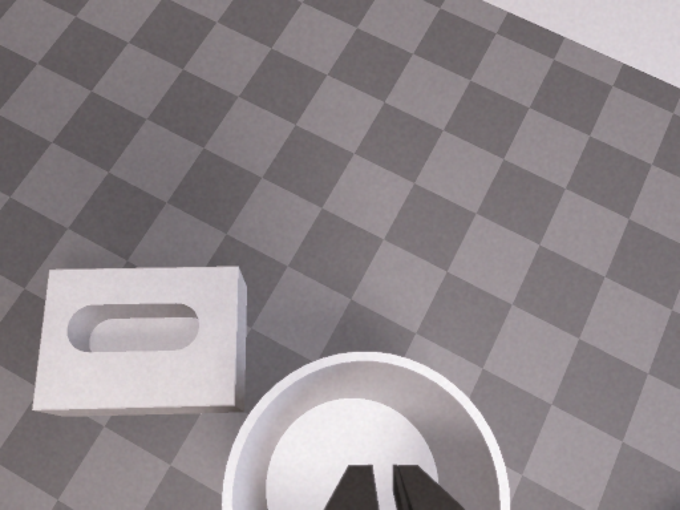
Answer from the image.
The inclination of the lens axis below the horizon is 72°.
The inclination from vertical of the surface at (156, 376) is 90°.
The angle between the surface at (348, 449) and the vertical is 90°.
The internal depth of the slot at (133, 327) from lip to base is 26mm.
